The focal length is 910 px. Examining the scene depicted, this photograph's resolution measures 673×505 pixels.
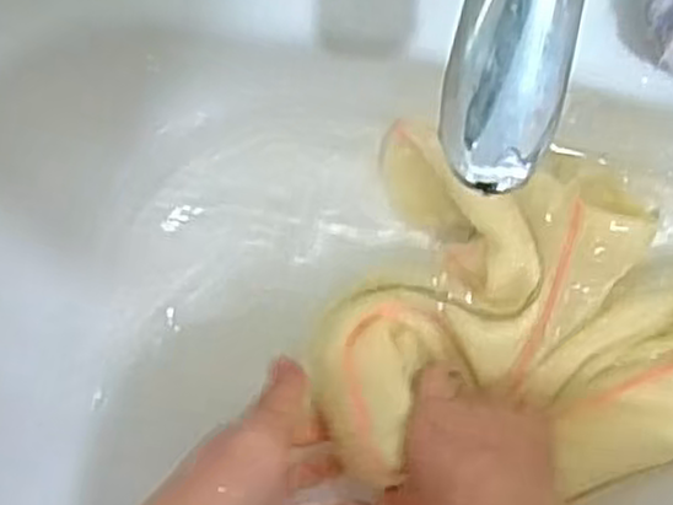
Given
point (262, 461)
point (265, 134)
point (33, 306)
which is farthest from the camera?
point (265, 134)

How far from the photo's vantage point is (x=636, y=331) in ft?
1.529

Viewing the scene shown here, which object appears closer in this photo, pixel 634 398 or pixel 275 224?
pixel 634 398

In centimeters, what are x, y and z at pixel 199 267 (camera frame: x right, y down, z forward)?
(-6.6, 0.9, 49.9)

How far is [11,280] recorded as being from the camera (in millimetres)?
447

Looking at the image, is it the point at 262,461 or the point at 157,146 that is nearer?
the point at 262,461

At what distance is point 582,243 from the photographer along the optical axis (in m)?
0.477

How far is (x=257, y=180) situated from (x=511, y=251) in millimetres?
138

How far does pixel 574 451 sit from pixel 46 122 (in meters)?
0.292

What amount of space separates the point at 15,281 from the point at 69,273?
0.023 metres

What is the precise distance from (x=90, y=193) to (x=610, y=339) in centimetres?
26.4

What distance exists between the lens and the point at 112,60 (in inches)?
17.89

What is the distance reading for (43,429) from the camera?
45.8cm

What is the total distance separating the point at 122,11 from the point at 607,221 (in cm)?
25.1

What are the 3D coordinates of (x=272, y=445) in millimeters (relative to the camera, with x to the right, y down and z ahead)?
(-26, 82, 393)

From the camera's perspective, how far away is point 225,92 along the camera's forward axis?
486 millimetres

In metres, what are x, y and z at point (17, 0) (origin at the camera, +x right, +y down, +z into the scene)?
(-0.122, -0.099, 0.423)

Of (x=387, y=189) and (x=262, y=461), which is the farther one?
(x=387, y=189)

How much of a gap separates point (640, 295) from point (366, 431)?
0.161 m

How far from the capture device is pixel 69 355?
46.5 centimetres

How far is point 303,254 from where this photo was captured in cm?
50.1

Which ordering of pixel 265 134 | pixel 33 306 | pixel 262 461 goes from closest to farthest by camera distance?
pixel 262 461 < pixel 33 306 < pixel 265 134

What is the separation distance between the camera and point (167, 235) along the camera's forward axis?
48.8 cm
